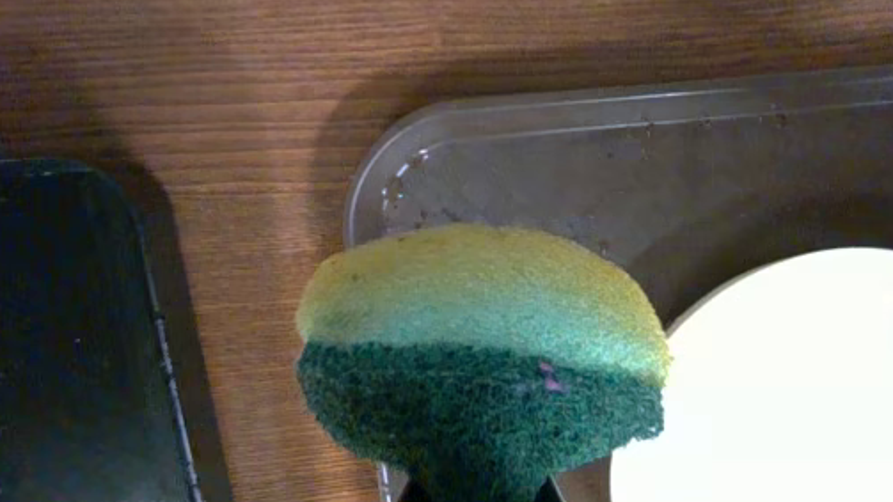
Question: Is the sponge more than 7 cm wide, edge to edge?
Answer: nope

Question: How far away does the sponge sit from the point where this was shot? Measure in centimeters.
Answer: around 7.4 cm

